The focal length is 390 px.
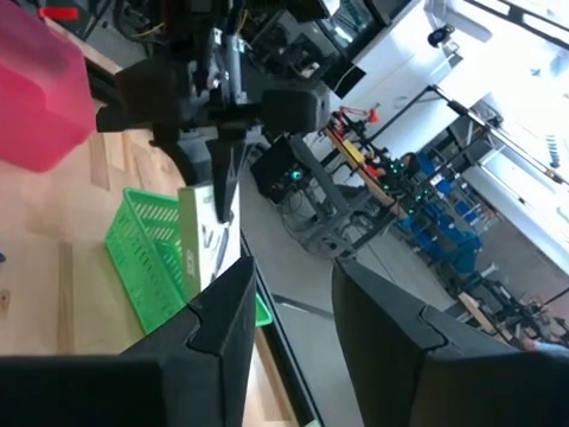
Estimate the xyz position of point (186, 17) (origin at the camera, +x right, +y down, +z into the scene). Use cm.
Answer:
(-6.8, -13.7, 26.3)

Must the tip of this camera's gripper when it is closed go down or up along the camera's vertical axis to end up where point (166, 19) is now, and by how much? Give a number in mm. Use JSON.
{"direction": "up", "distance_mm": 153}

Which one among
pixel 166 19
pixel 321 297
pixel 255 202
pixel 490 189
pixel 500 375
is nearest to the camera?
pixel 500 375

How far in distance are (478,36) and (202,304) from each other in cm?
523.3

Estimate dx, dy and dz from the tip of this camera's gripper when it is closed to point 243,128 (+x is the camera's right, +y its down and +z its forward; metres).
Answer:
(-0.036, -0.081, 0.177)

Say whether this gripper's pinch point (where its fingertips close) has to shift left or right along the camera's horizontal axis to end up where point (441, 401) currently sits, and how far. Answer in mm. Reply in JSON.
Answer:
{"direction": "right", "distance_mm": 18}

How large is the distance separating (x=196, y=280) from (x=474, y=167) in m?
4.939

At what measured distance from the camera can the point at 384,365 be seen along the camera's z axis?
7.4cm

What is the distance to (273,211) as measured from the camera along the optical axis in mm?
3419

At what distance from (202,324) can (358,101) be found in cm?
475.2

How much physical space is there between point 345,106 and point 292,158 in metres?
1.171

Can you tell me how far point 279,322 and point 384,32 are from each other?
5.093m

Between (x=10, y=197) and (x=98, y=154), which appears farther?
(x=98, y=154)

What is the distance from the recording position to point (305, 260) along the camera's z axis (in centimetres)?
321.5

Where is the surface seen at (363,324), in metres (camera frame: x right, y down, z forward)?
(0.017, 0.023, 0.083)

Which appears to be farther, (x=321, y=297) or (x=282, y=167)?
(x=282, y=167)

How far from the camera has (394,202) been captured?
333.1 centimetres

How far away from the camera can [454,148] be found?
4331 mm

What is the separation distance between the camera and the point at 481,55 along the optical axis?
438.2 centimetres

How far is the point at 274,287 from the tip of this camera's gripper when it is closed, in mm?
2420

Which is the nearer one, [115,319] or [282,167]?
[115,319]

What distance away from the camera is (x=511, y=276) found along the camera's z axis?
423.8cm

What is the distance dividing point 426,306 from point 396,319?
0.033 ft

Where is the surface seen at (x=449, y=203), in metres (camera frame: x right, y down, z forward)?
(1.928, -0.119, 4.609)

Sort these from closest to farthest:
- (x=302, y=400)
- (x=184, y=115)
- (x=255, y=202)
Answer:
1. (x=184, y=115)
2. (x=302, y=400)
3. (x=255, y=202)

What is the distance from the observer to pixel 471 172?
4642mm

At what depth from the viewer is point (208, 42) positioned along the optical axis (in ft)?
0.863
